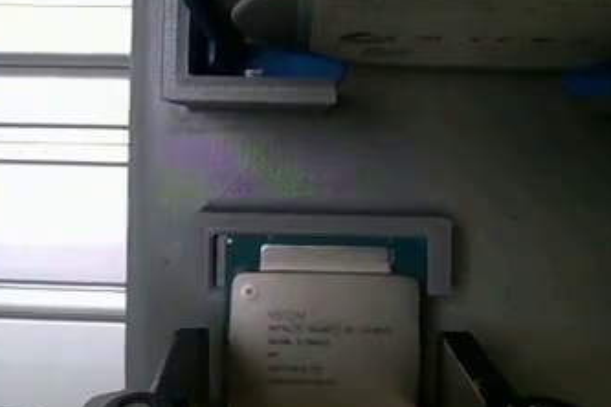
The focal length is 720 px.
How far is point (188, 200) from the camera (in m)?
0.169
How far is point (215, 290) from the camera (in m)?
0.164
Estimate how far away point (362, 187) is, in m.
0.168
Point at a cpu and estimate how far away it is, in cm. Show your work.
Location: (323, 356)
Opposite edges: (224, 350), (421, 355)
Size in pixels = sqrt((421 - 224)**2 + (355 - 350)**2) = 197 px
Real size ~ 4.2 cm
Distance from the camera = focal length * real size / size in pixels = 720 * 4.2 / 197 = 15.4 cm
